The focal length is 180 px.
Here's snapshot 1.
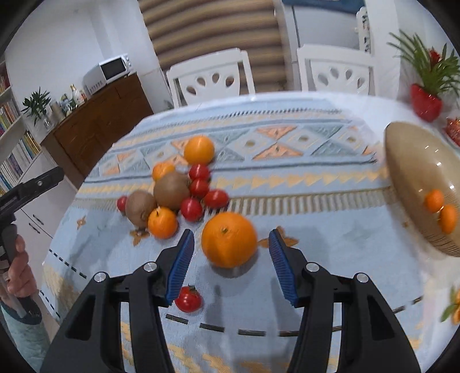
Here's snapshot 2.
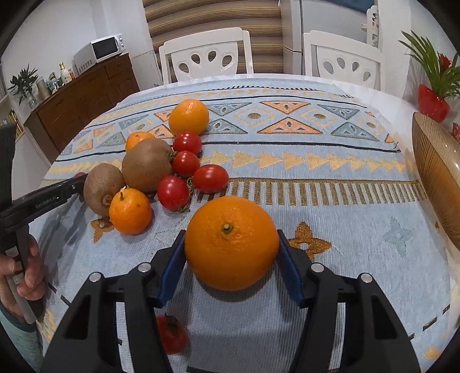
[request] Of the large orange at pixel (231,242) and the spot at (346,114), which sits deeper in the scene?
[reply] It's the spot at (346,114).
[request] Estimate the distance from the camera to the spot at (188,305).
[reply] Around 10.4 centimeters.
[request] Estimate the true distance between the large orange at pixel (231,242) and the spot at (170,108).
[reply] The distance is about 30.6 centimeters.
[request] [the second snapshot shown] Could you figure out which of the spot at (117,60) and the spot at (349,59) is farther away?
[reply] Probably the spot at (117,60).
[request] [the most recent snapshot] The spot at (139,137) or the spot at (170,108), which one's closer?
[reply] Pretty sure it's the spot at (139,137).
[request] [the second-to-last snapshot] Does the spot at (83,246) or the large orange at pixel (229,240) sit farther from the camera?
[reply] The spot at (83,246), it's more distant.
